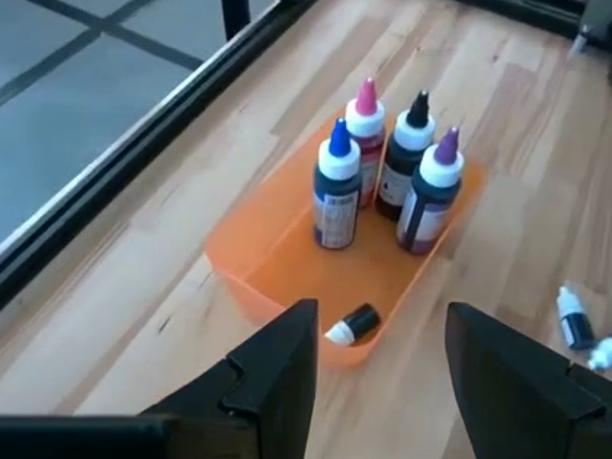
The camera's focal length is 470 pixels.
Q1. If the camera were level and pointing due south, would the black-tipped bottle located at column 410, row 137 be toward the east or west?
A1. west

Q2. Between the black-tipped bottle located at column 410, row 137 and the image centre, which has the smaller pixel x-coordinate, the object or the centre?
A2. the centre

